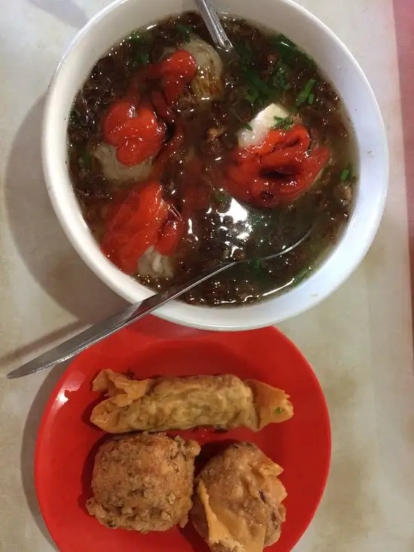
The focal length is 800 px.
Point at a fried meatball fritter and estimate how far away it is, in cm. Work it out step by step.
Position in the image: (144, 482)
Edge pixels: (88, 509), (198, 453)
Span in the image = √((198 − 88)² + (509 − 453)²) = 123 px
Real span ≈ 6.8 cm
Depth = focal length × real span / span in the image = 800 × 6.8 / 123 = 44.2 cm
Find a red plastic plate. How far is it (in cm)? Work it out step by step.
Position in the image: (179, 358)
Edge pixels: (35, 462), (321, 397)
Span in the image = √((321 − 35)² + (462 − 397)²) = 293 px
Real span ≈ 17.0 cm
Depth = focal length × real span / span in the image = 800 × 17.0 / 293 = 46.4 cm
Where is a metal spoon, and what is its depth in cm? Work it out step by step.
Position in the image: (127, 317)
Edge pixels: (7, 376), (312, 227)
Span in the image = √((312 − 7)² + (376 − 227)²) = 339 px
Real span ≈ 17.5 cm
Depth = focal length × real span / span in the image = 800 × 17.5 / 339 = 41.3 cm
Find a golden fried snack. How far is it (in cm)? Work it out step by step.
Position in the image: (187, 403)
Edge pixels: (99, 403), (290, 404)
Span in the image = √((290 − 99)² + (404 − 403)²) = 191 px
Real span ≈ 10.9 cm
Depth = focal length × real span / span in the image = 800 × 10.9 / 191 = 45.7 cm
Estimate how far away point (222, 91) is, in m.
0.43
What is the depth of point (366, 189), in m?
0.43
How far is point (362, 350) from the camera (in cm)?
49.4
